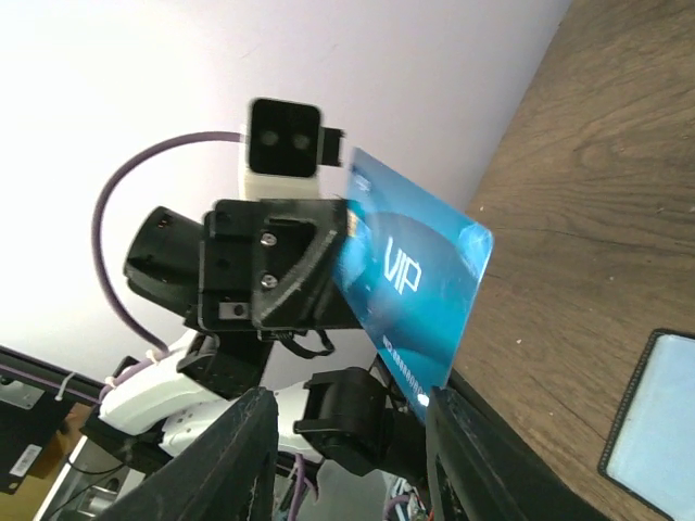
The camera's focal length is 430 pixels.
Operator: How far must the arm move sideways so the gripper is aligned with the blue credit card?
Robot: 0.6 inches to the right
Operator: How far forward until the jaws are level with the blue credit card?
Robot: approximately 1.2 inches
